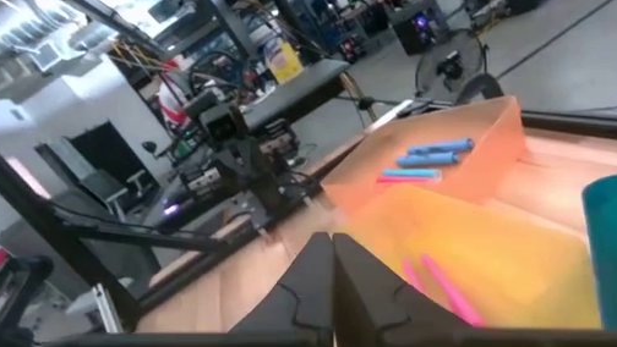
The distance from the camera to point (x=408, y=308) is 2.6 inches.
Between point (x=93, y=17) and point (x=192, y=317), the one that comes first in depth is point (x=192, y=317).
The distance from the camera to point (x=394, y=48) is 242.5 inches.
Point (x=606, y=26) is farther from the camera than point (x=513, y=320) by 100.6 inches.
Looking through the camera, point (x=501, y=205) is about 18.3 inches away.
Taking depth into account, point (x=394, y=48) and point (x=408, y=308) are 257.0 inches apart.
